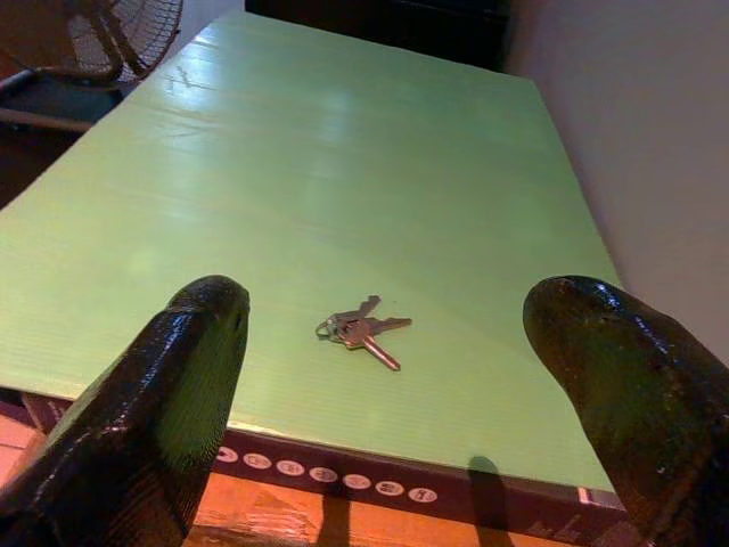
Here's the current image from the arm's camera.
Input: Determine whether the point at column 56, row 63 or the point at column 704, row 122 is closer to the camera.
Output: point at column 704, row 122
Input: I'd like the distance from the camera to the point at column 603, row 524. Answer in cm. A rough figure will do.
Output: 21
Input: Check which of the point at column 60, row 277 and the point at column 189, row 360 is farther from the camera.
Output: point at column 60, row 277
